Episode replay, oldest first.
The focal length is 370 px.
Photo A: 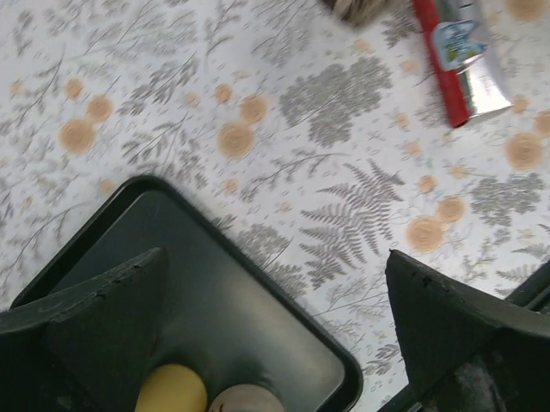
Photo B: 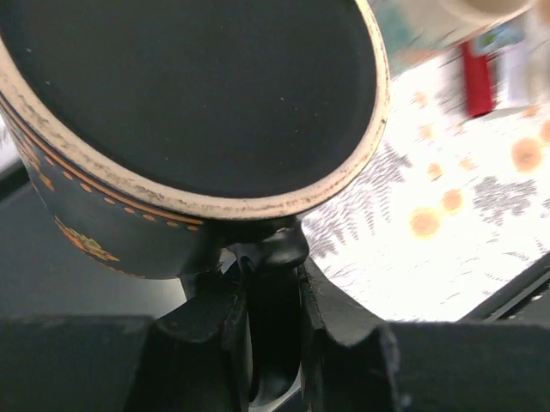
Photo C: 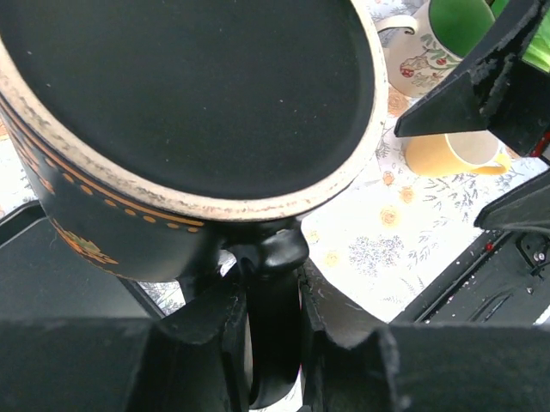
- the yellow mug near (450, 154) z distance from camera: 44 cm
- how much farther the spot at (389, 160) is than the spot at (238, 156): 43 cm
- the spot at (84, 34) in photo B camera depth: 9 cm
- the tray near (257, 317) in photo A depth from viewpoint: 41 cm
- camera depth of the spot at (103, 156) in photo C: 8 cm
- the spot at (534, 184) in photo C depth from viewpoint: 17 cm
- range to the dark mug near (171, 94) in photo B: 9 cm
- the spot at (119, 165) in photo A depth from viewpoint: 42 cm
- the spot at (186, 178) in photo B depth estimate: 9 cm
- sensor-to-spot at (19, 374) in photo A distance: 6 cm
